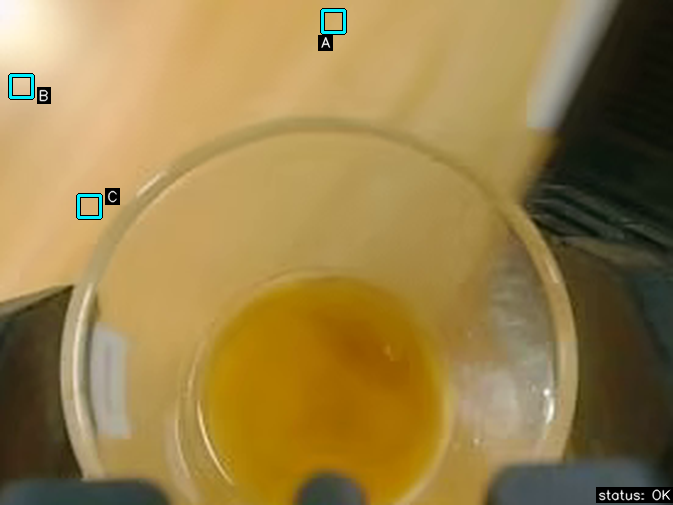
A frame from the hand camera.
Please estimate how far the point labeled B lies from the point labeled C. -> Approx. 6.0 centimetres
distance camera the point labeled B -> Approx. 28.8 centimetres
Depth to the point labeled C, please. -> Approx. 27.0 centimetres
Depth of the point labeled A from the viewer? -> Approx. 29.6 centimetres
